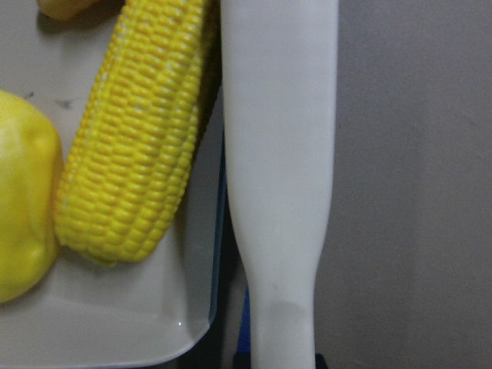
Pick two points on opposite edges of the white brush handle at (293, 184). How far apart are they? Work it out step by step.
True size ≈ 3.7 cm
Opposite edges: (227, 184), (332, 184)
Size in pixels = 332 - 227 = 105 px
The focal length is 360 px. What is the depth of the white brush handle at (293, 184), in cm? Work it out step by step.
Depth = focal length · true size / size in pixels = 360 · 3.7 / 105 = 12.7 cm
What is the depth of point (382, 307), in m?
0.209
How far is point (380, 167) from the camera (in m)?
0.197
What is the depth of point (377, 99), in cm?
19.2
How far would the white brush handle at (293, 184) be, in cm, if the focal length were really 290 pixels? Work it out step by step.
Depth = focal length · true size / size in pixels = 290 · 3.7 / 105 = 10.2 cm
